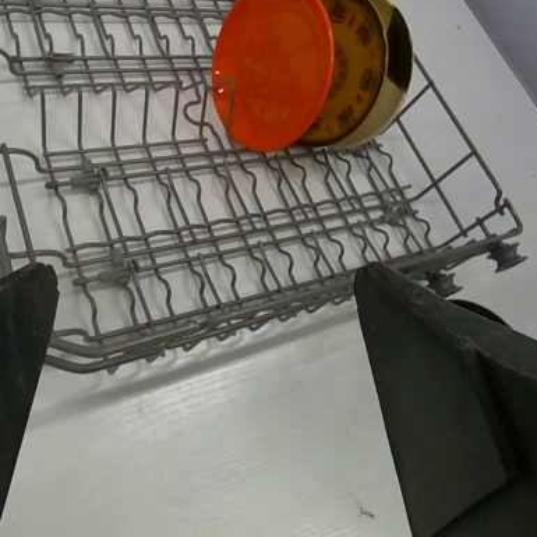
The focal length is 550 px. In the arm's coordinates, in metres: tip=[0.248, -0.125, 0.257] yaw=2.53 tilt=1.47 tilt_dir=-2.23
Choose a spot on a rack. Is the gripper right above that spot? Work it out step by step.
Rack: pixel (84, 77)
Going straight down, the gripper lands at: (80, 434)
Offset right in the image ≈ -0.038 m
Offset up in the image ≈ 0.298 m
Image right, in the arm's axes = (cos(yaw), sin(yaw)) = (cos(2.53), sin(2.53)) = (-0.819, 0.574)
Image up, in the arm's axes = (-sin(yaw), cos(yaw)) = (-0.574, -0.819)
Move = offset right · image right + offset up · image up = -0.038 · (-0.819, 0.574) + 0.298 · (-0.574, -0.819) = (-0.140, -0.266) m
New position = tip + move = (0.248, -0.125) + (-0.140, -0.266) = (0.108, -0.391) m
Distance to move = √((-0.140)² + (-0.266)²) = 0.301 m
Lined up (within 0.02 m)? 0.301 ≥ 0.02, so no
